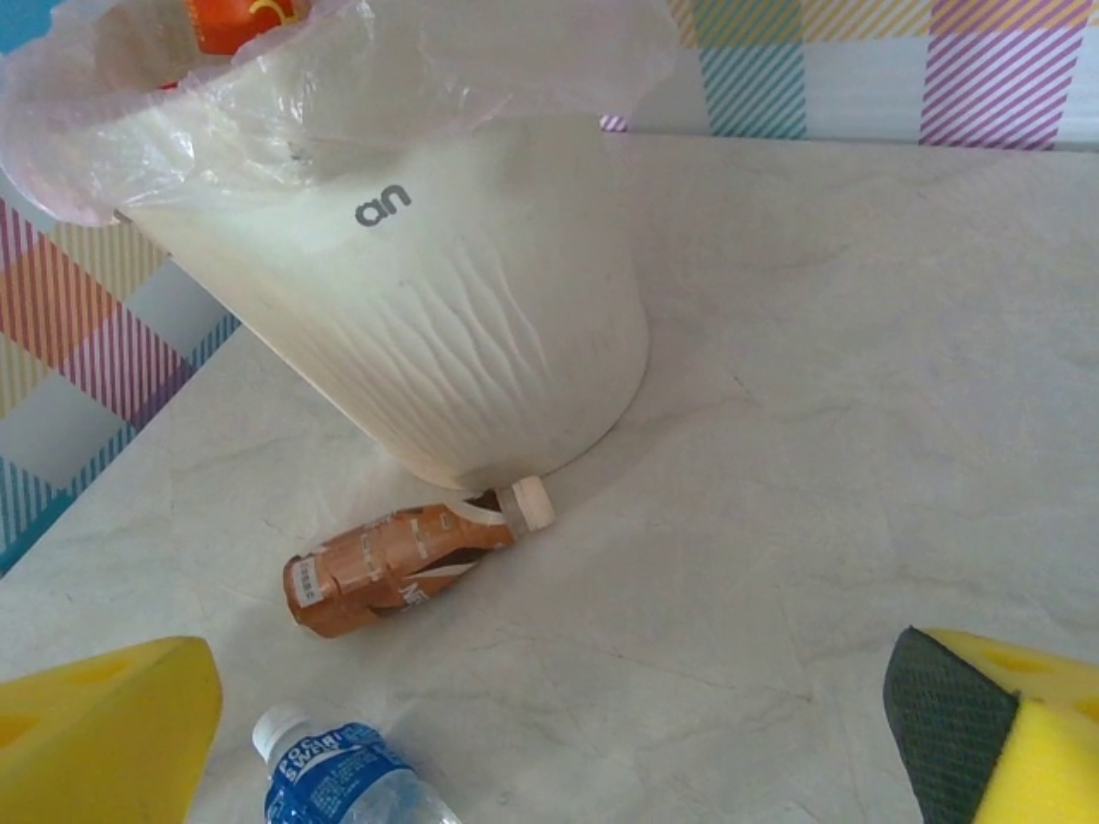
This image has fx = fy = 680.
### Suppose another picture is butted against this photo's right edge. Is the white cap seen at (280, 720) nearer that shared border than the opposite edge? Return JSON.
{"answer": "no"}

### To push the white cap seen at (280, 720) off the farther of the photo's left and right edges, which side of it do I poke, left or right? Return JSON.
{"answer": "left"}

